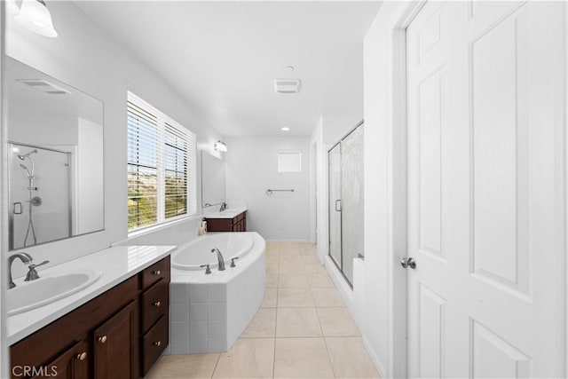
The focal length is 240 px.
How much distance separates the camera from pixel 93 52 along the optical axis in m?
1.69

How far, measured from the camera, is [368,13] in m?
1.62

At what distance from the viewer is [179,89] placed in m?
2.83

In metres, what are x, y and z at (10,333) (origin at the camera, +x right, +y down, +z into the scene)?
(-0.85, 0.45, 0.74)

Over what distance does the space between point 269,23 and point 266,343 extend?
2.46 meters

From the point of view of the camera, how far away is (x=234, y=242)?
140 inches

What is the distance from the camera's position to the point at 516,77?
0.73 meters

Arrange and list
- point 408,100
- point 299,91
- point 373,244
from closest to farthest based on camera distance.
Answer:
1. point 408,100
2. point 373,244
3. point 299,91

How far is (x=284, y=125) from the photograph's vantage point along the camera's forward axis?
4.51 metres

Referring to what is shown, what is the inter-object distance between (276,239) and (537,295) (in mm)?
5006

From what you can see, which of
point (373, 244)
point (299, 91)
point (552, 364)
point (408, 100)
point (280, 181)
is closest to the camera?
point (552, 364)

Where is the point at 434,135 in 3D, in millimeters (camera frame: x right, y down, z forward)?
(719, -259, 1135)

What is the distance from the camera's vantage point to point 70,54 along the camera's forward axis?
152 cm

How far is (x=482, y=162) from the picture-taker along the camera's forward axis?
2.84 feet

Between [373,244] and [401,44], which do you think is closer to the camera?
[401,44]

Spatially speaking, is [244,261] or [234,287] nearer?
[234,287]

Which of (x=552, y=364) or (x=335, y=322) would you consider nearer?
(x=552, y=364)

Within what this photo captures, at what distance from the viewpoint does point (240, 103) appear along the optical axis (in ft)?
10.8

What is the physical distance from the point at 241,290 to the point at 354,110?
2.94m

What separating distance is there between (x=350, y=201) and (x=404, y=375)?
63.4 inches

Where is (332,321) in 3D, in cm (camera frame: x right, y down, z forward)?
(46, 126, 226)

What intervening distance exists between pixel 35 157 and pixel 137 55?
132 cm

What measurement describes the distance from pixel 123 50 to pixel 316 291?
10.3 ft
